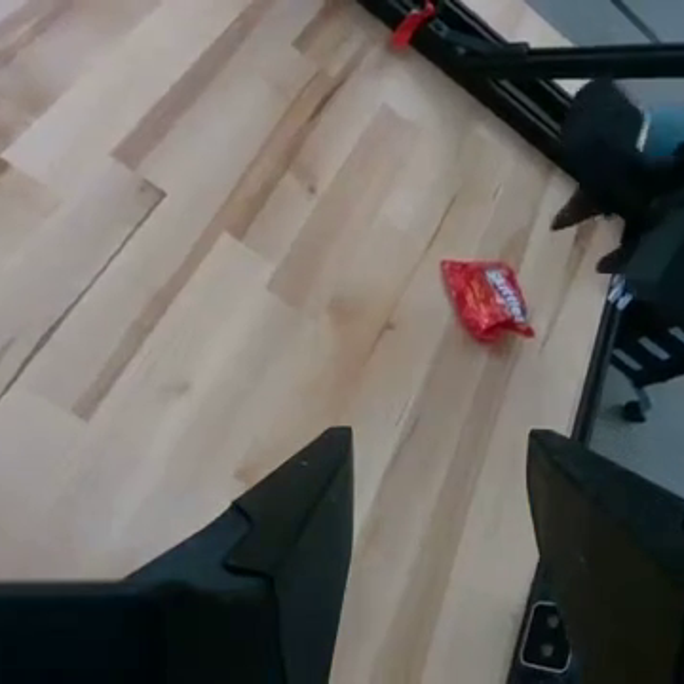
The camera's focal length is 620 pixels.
Compute the distance between the fingertips and the red packet at [487, 301].
[A] 11.9 centimetres [B] 40.0 centimetres [C] 21.8 centimetres

B

